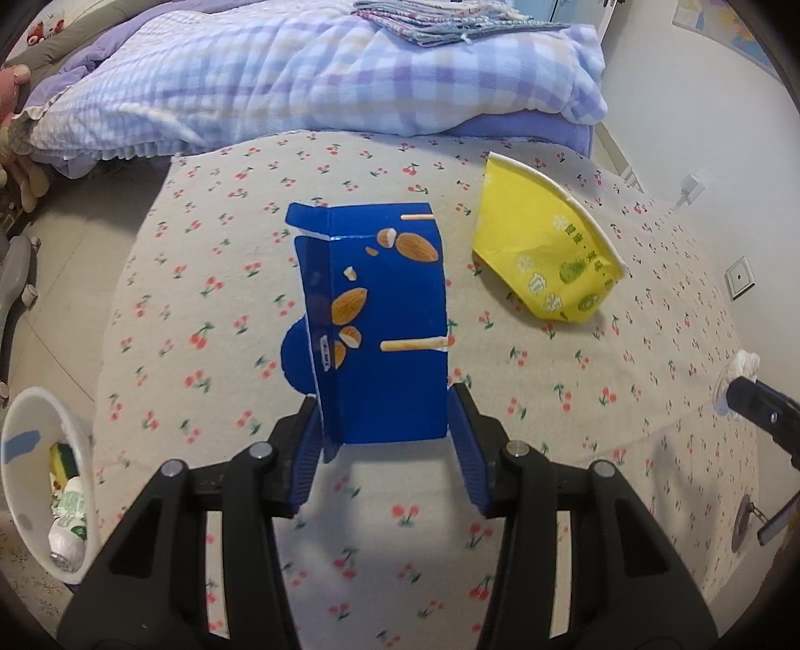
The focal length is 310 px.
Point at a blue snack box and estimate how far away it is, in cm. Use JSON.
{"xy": [380, 320], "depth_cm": 12.1}
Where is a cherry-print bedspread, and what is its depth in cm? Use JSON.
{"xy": [575, 450], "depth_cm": 15.2}
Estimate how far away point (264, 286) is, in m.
0.18
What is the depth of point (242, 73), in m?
0.27
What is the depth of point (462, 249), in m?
0.21
